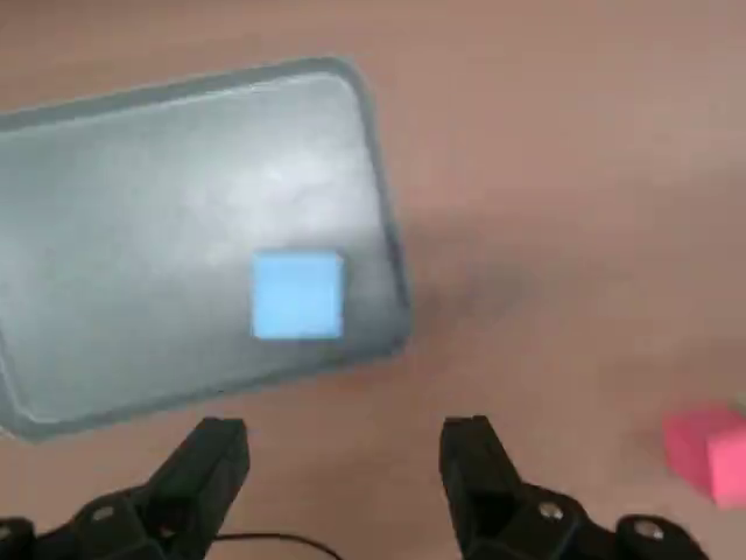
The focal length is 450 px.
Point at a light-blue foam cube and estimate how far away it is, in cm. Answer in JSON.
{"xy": [298, 296], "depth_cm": 31.6}
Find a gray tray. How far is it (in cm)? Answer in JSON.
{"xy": [152, 175], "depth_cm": 35.4}
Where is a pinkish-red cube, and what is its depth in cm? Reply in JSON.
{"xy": [704, 449], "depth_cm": 39.9}
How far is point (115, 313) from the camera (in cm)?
36.6
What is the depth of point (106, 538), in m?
0.083
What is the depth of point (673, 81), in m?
0.388
